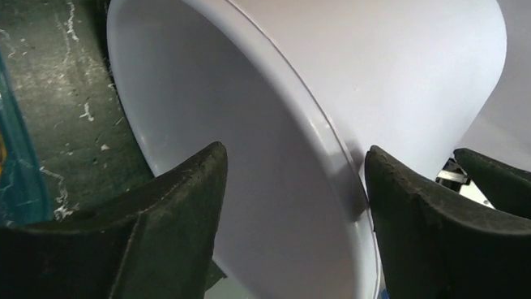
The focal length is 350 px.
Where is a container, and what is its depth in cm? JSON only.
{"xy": [302, 62], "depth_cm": 13.3}
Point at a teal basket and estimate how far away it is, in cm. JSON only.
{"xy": [6, 199], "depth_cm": 26.2}
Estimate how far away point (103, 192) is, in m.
0.31
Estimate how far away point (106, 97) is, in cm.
28.7
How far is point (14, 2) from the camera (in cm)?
23.1
